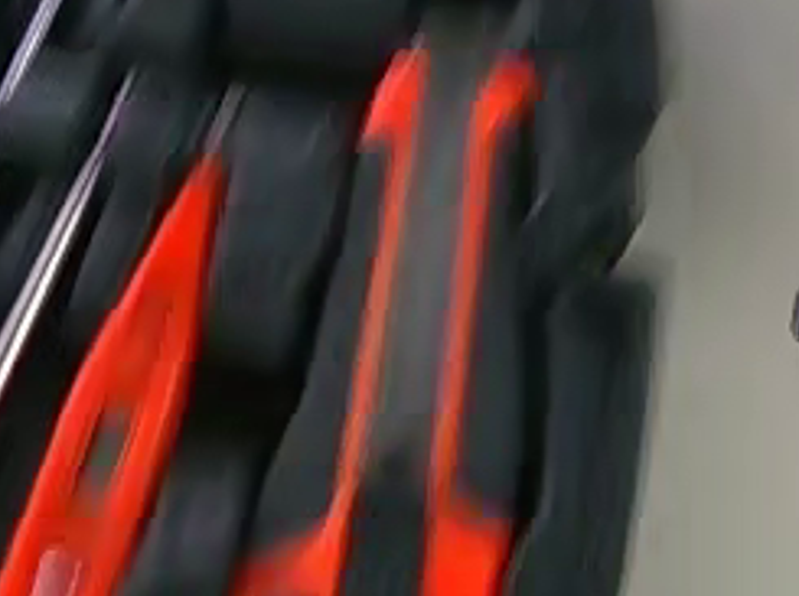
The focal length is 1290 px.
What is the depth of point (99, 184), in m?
0.223
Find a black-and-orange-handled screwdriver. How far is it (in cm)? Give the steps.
Position in the image: (386, 499)
Edge pixels: (321, 333), (525, 392)
Span in pixels = sqrt((525 - 321)**2 + (392 - 333)**2) = 212 px
Physical span ~ 3.2 cm
Distance from the camera = focal length * physical span / span in pixels = 1290 * 3.2 / 212 = 19.5 cm
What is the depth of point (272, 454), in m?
0.193
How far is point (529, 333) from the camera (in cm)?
20.4
